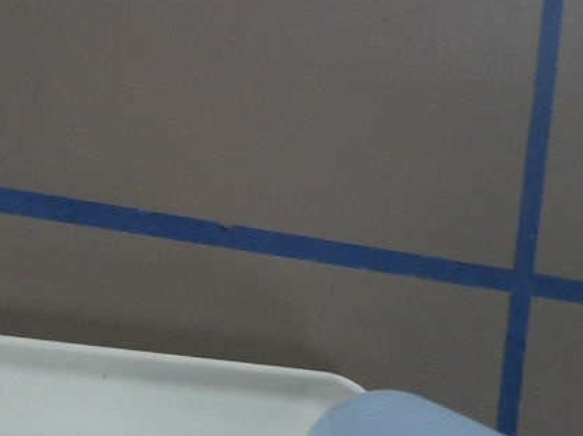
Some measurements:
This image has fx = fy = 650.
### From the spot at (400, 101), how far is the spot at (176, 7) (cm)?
10

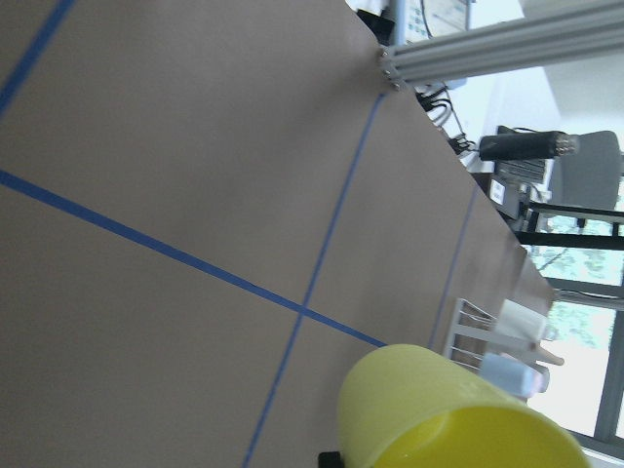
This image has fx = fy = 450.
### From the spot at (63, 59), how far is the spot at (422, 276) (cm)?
71

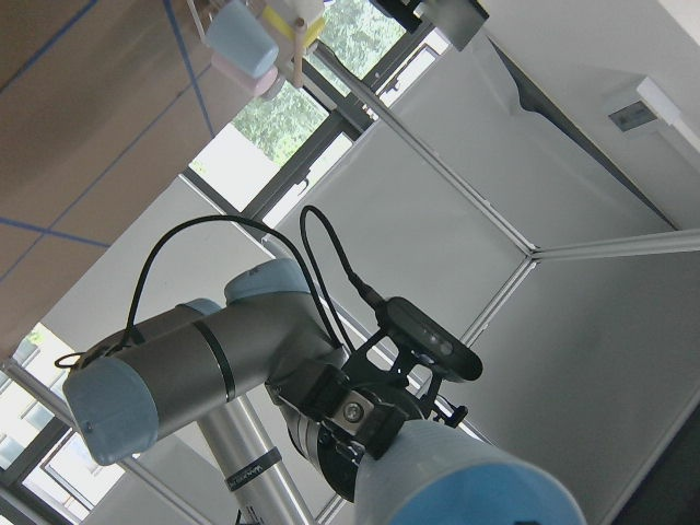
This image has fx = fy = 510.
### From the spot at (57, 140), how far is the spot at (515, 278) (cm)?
122

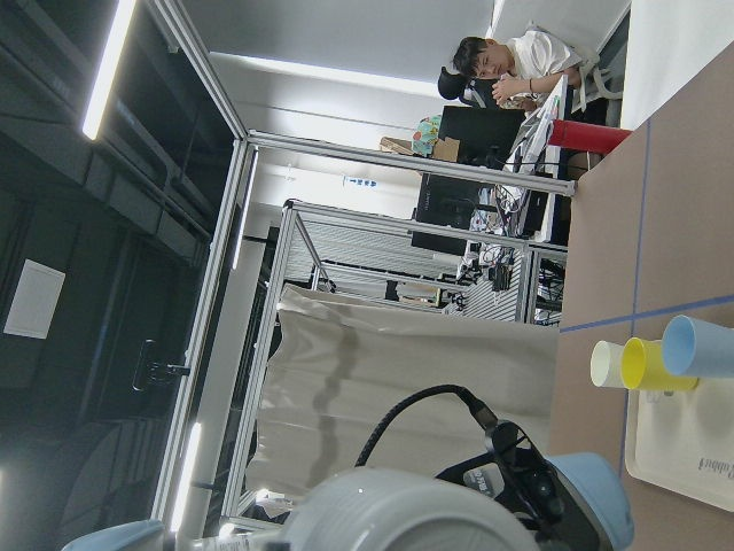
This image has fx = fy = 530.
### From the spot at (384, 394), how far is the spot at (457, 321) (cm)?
37

